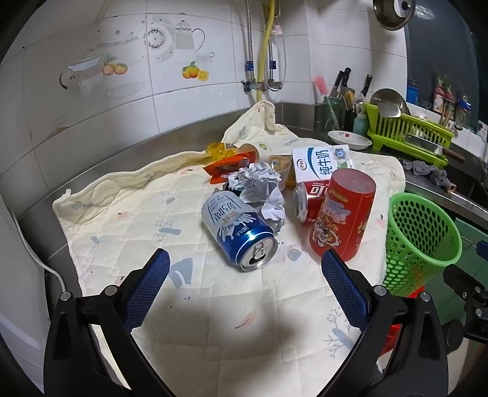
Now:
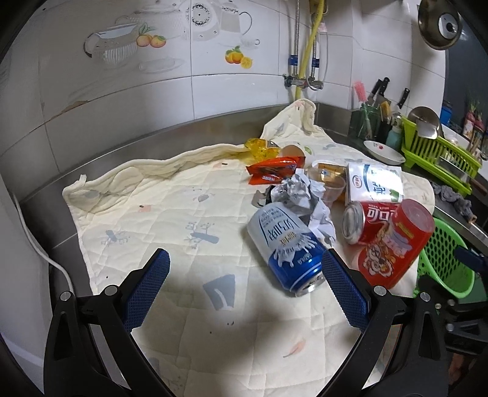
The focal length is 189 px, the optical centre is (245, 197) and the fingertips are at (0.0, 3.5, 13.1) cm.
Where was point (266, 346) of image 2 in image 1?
[219, 318]
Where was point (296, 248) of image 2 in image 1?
[235, 223]
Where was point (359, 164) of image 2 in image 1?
[303, 148]
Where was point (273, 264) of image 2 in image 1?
[220, 242]
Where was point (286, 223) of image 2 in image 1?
[229, 205]
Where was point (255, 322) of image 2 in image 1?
[209, 297]
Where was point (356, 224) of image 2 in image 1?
[301, 203]
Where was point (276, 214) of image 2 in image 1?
[221, 199]
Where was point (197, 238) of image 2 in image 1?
[163, 233]
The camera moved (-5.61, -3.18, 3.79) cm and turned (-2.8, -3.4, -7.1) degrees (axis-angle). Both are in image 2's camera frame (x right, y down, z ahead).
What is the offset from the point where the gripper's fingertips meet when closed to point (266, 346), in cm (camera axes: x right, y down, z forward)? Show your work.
Match in image 1: (219, 318)
Lens distortion: too large to triangulate
Estimated depth ~ 14.9 cm
Right of the camera ~ 2.1 cm
Down from the camera ~ 15.4 cm
Offset = (right, down, depth) - fingertips = (2.1, 15.4, 14.9) - (0.0, 3.5, 13.1) = (2.1, 11.9, 1.8) cm
Between the fingers? no
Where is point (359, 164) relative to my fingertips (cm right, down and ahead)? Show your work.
Match in image 1: (303, 148)
Lens distortion: too large to triangulate
Estimated depth ~ 26.5 cm
Right of the camera ~ 18.7 cm
Down from the camera ~ -5.4 cm
Offset = (right, down, depth) - fingertips = (18.7, -5.4, 26.5) - (0.0, 3.5, 13.1) = (18.7, -8.9, 13.4) cm
Between the fingers? no
